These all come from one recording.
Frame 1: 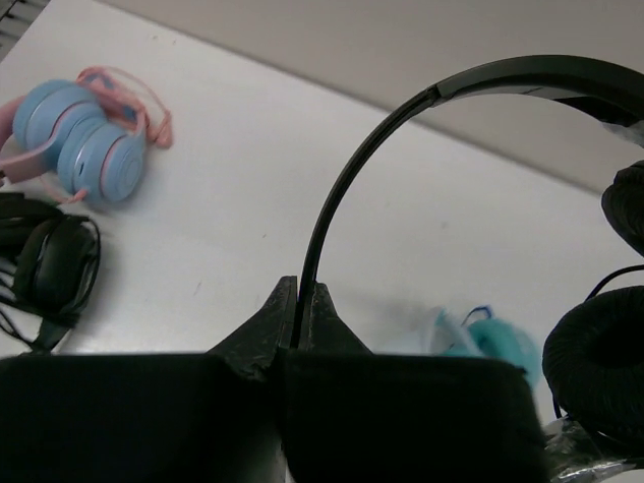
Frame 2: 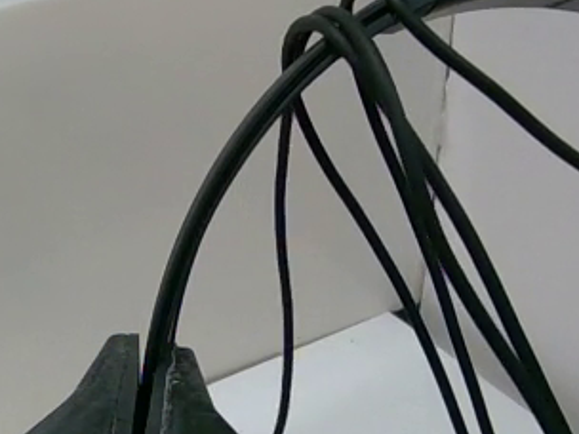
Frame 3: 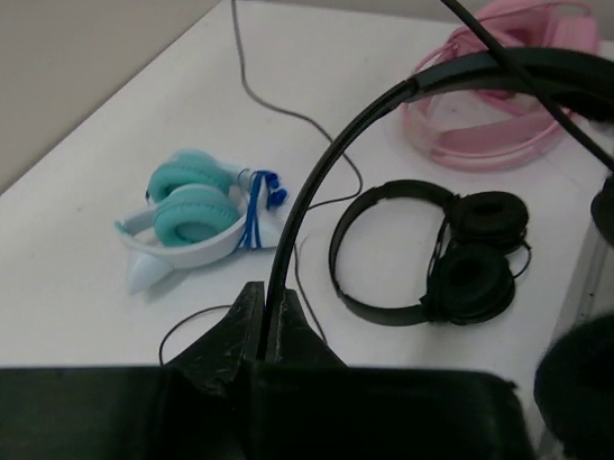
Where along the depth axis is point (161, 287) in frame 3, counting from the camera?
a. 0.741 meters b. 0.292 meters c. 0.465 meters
c
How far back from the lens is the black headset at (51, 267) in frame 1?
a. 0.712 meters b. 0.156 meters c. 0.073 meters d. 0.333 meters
d
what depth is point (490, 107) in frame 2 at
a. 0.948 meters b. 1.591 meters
a
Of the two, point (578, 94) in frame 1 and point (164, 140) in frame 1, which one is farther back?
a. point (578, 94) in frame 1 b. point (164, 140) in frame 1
b
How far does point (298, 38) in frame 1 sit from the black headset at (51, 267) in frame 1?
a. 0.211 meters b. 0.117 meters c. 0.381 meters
c
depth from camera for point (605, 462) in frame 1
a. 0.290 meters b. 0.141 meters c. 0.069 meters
b
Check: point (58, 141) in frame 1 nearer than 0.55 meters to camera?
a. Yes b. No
a
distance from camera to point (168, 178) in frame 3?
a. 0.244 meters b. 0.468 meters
b
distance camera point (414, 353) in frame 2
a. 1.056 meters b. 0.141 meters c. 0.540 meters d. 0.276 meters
a
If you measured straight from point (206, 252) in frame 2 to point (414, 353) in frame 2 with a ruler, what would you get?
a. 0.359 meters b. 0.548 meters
a
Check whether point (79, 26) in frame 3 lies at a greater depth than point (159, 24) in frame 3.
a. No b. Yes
a
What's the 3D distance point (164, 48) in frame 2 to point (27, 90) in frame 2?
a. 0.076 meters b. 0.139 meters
b
